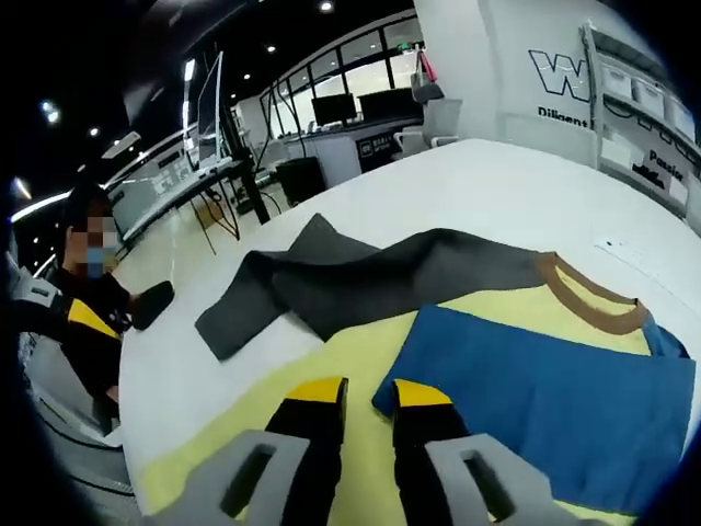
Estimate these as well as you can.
camera range to the surface at 209,279 (mm):
277
viewer distance to the surface at 242,395 (mm):
140
closer: the surface at 494,292 or the surface at 315,147:
surface at 494,292
depth of the surface at 544,334 (mm):
125
